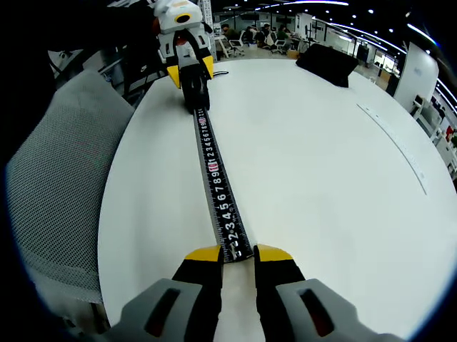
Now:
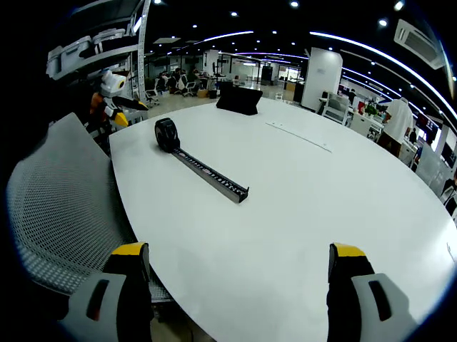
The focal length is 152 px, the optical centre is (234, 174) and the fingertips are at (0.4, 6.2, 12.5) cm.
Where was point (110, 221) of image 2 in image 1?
[92, 189]
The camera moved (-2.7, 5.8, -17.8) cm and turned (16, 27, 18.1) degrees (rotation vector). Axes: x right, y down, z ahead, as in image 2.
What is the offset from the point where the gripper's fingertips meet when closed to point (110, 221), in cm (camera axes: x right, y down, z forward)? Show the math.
Same point in image 1: (92, 189)
Lens distortion: too large to triangulate
Estimated depth ≈ 20.3 cm
Right of the camera ≈ -23.3 cm
Down from the camera ≈ 8.9 cm
Offset = (right, down, depth) − fingertips = (-23.3, 8.9, 20.3) − (0.4, 6.2, 12.5) = (-23.7, 2.7, 7.8) cm
Between the fingers? no
